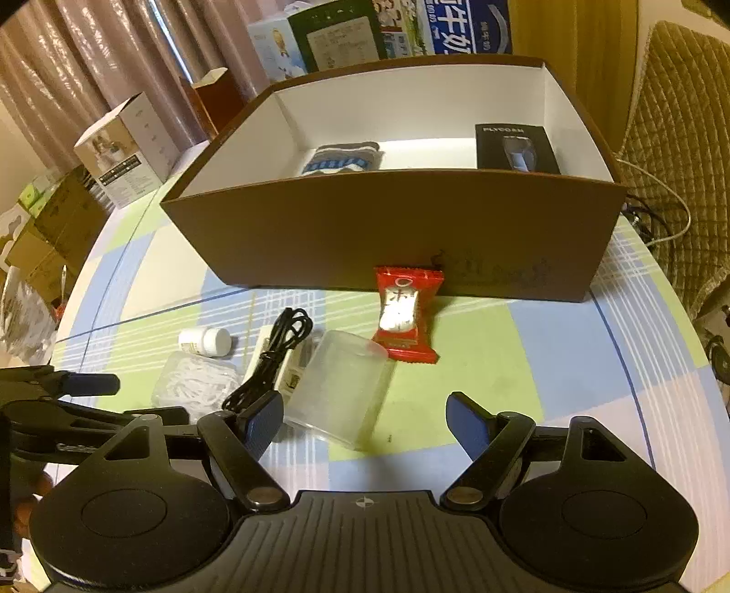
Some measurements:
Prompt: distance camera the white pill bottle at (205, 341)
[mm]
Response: 273 millimetres

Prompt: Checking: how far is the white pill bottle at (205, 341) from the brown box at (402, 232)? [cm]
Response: 18.8 centimetres

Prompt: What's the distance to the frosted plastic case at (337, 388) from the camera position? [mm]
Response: 225 millimetres

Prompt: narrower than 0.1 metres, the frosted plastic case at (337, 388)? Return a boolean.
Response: True

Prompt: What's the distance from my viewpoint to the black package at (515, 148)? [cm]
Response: 27.6 centimetres

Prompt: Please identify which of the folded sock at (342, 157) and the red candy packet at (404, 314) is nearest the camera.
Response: The red candy packet

